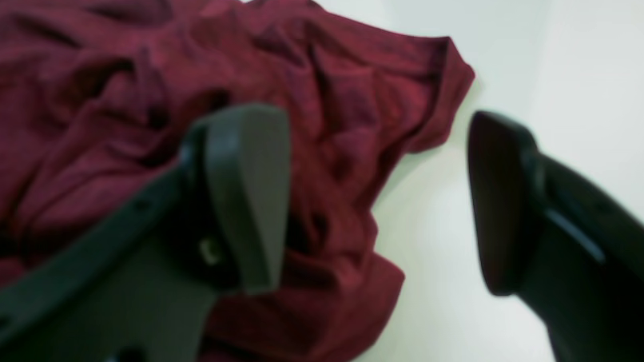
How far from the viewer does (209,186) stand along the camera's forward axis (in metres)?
0.082

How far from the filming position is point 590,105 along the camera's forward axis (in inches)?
9.81

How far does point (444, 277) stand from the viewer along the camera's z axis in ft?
0.687

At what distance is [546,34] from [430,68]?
0.114 meters

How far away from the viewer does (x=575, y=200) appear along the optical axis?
0.229ft

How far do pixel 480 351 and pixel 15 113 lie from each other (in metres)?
0.228

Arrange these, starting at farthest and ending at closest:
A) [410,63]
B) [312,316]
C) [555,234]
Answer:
[410,63], [312,316], [555,234]

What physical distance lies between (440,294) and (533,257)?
0.134 metres

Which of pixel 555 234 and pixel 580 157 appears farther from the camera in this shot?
pixel 580 157

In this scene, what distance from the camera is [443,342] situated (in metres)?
0.199

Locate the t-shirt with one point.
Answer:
(24, 85)

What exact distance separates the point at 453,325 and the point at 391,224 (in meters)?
0.056

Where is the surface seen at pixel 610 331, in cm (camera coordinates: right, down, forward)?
(4.3, 2.3, 6.1)

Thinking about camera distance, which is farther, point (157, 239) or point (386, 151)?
point (386, 151)

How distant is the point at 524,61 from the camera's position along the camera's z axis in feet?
0.851

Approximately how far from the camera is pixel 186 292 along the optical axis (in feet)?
0.278

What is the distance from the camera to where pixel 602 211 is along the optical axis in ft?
0.219

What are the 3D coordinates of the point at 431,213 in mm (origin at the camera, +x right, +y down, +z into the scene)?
(57, 17, 221)
